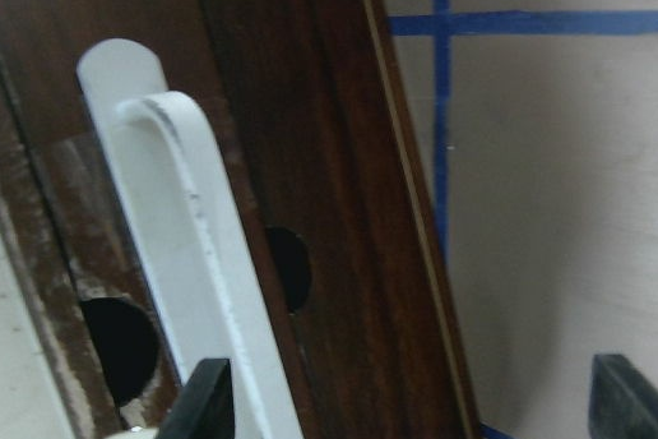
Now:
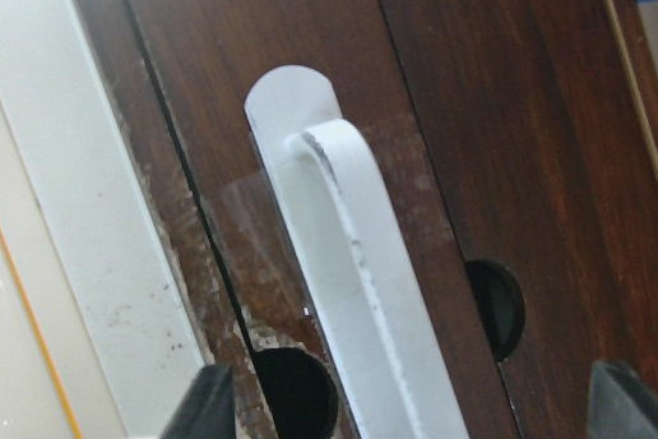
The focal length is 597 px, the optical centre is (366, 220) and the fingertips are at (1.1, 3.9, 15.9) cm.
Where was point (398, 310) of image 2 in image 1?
[229, 255]
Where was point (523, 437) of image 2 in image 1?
[309, 374]
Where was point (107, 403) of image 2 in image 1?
out of view
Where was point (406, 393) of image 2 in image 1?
[232, 324]
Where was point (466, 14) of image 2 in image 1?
[268, 21]
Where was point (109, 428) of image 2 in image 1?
out of view
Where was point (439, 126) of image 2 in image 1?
[247, 112]
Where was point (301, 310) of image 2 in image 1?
[127, 263]
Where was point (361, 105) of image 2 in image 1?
[183, 84]
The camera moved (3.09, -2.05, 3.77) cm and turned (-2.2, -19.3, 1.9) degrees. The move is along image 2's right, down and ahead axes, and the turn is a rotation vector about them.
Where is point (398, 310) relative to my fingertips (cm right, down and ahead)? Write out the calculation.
In image 1: (229, 255)
Lens distortion: small
Corrected for the turn = (229, 255) rotated by (2.2, 19.3, -1.9) degrees = (434, 232)
Disparity in y = 232 - 310 = -78 px
Pixels from centre = 232 - 220 = 12 px
Depth = (focal length * move down - pixels from centre * move ahead) / disparity = (597 * (-2.05) - 12 * 3.77) / (-78) = (-1223.85 - 45.24) / (-78) = -1269.09 / (-78) = 16.3 cm
Right of the camera = (x - centre x) * depth / focal length = (398 - 366) * 16.3 / 597 = 0.9 cm
Down from the camera = (y - centre y) * depth / focal length = (310 - 220) * 16.3 / 597 = 2.5 cm
From the fingertips = (right, down, depth) - fingertips = (0.9, 2.5, 16.3) - (1.1, 3.9, 15.9) = (-0.2, -1.4, 0.4) cm
Would closing now pinch that exact spot? maybe
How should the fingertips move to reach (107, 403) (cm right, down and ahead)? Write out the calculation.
In image 1: out of view, so can't triangulate
Depth: about 17.5 cm
Right of the camera = (x - centre x) * depth / focal length = (107 - 366) * 17.5 / 597 = -7.6 cm
Down from the camera = (y - centre y) * depth / focal length = (403 - 220) * 17.5 / 597 = 5.4 cm
From the fingertips = (right, down, depth) - fingertips = (-7.6, 5.4, 17.5) - (1.1, 3.9, 15.9) = (-8.7, 1.5, 1.6) cm
Would closing now pinch that exact spot? no
